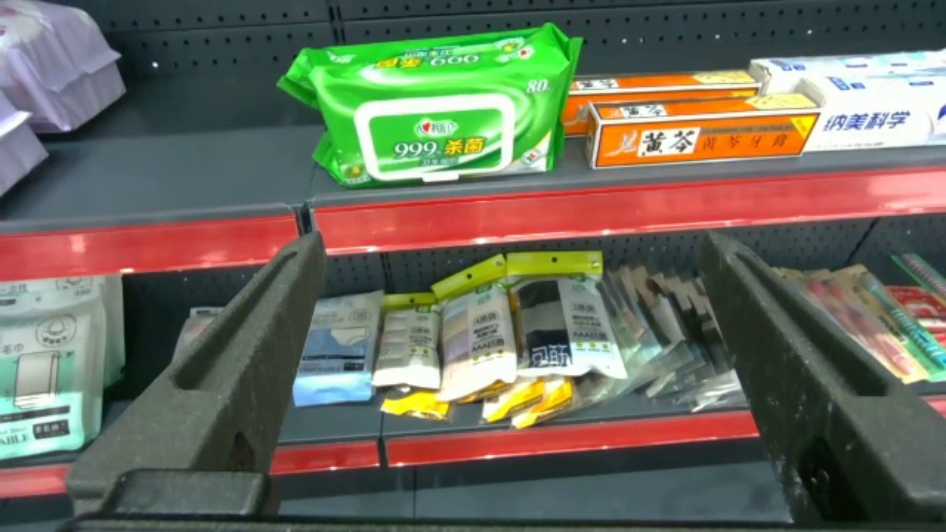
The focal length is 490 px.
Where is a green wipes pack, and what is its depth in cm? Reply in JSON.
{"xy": [438, 105], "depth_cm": 34.1}
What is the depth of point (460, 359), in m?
0.722
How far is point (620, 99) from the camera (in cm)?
42.6
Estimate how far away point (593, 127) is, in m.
0.405
